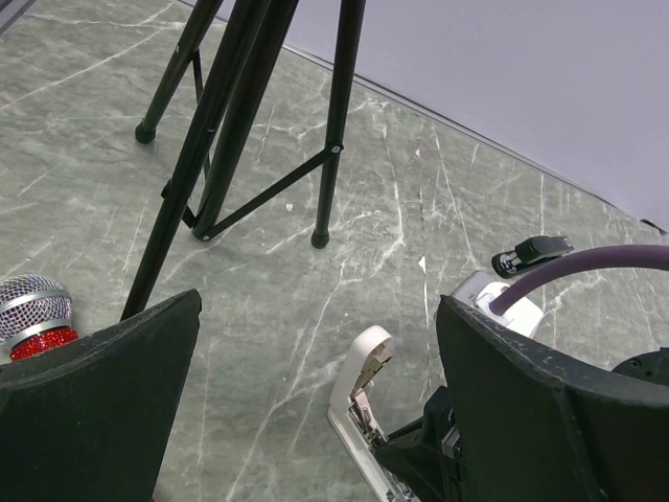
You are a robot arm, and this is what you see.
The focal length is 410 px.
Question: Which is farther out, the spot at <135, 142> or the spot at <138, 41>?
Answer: The spot at <138, 41>.

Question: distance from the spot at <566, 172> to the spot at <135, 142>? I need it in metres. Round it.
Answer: 0.75 metres.

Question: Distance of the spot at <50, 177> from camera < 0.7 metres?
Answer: Yes.

